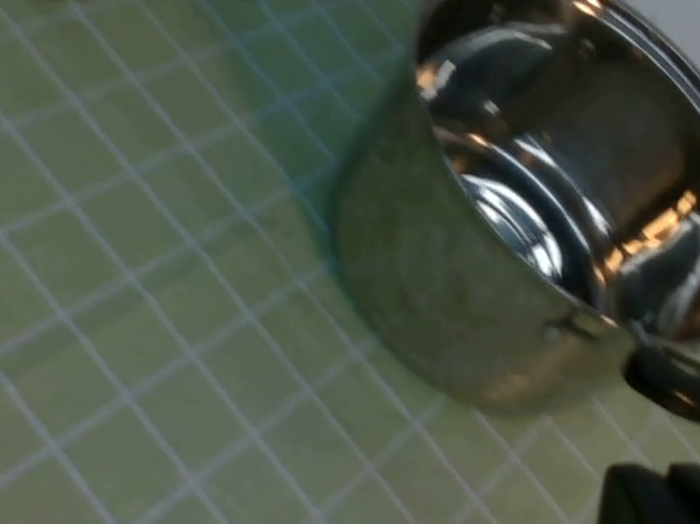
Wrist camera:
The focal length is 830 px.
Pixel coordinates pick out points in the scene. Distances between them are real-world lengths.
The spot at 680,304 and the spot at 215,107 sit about 27.6 cm from each other.
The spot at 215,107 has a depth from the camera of 47.0 cm.
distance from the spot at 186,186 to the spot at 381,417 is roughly 15.8 cm
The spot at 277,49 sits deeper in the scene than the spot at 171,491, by 15.7 cm.
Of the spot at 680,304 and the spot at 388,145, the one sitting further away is the spot at 680,304.
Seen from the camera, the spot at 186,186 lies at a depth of 43.7 cm.
